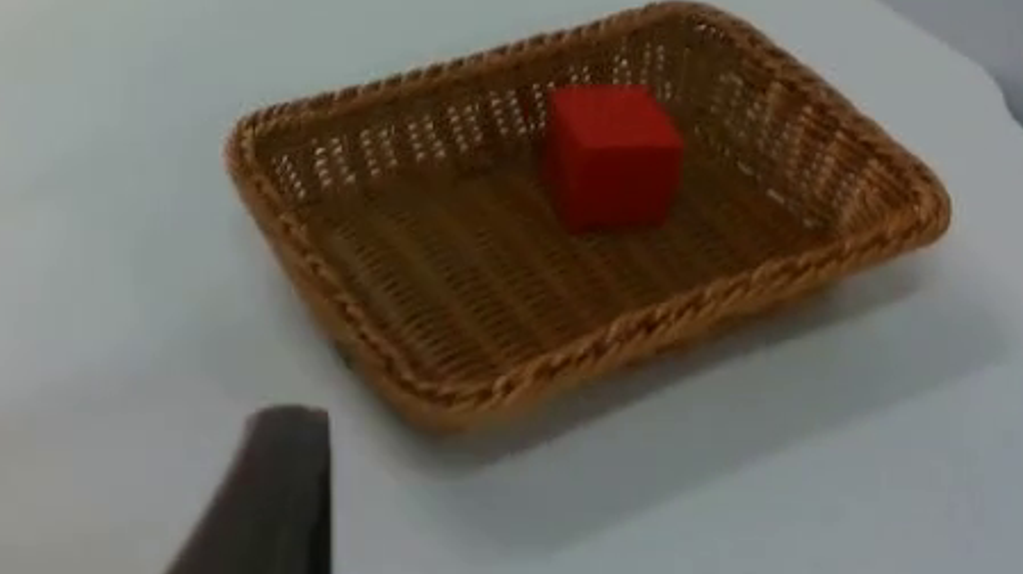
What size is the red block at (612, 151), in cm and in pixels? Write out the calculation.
Actual size: about 6.6 cm
Edges: (612, 87), (612, 226)
Apparent size = 226 - 87 = 139 px
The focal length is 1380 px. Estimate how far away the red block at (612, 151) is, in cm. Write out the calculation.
Depth = focal length * actual size / apparent size = 1380 * 6.6 / 139 = 65.5 cm
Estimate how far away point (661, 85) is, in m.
0.730
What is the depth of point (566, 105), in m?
0.649
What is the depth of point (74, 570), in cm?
51.9
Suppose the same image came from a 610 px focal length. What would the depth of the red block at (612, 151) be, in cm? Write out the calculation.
Depth = focal length * actual size / apparent size = 610 * 6.6 / 139 = 29.0 cm
